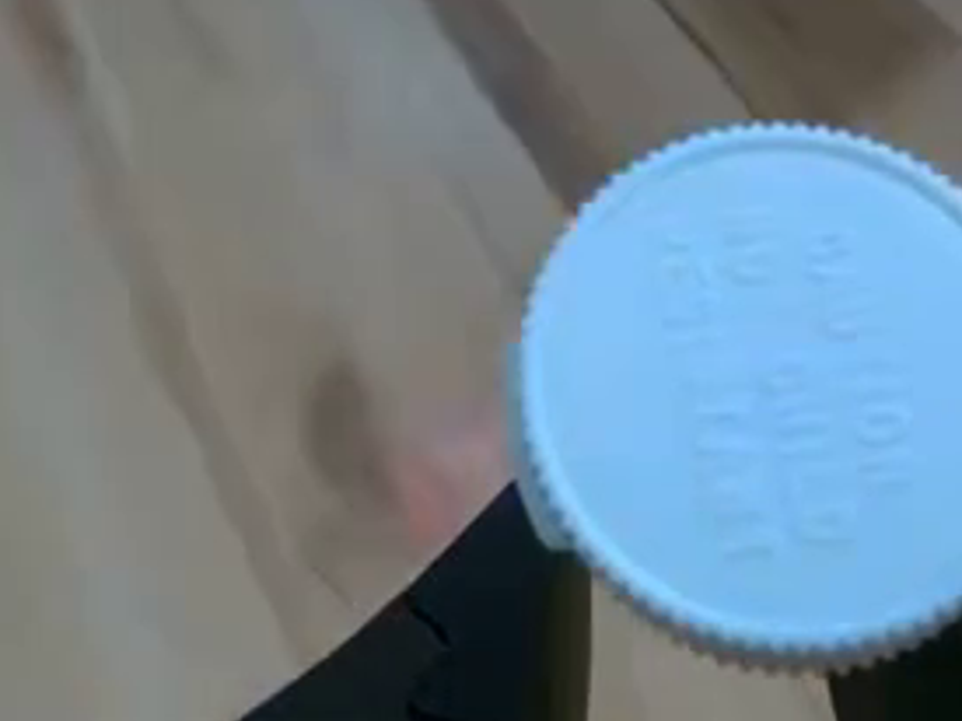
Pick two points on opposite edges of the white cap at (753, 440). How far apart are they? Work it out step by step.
Real size ≈ 3.1 cm
Edge pixels: (634, 600), (947, 183)
Size in the image = sqrt((947 - 634)^2 + (600 - 183)^2) = 521 px
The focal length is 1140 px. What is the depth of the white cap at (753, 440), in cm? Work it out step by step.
Depth = focal length * real size / size in the image = 1140 * 3.1 / 521 = 6.8 cm
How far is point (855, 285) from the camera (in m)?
0.068
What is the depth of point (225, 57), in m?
0.296
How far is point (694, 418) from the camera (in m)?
0.065
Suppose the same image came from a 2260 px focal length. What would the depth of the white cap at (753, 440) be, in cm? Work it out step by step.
Depth = focal length * real size / size in the image = 2260 * 3.1 / 521 = 13.4 cm
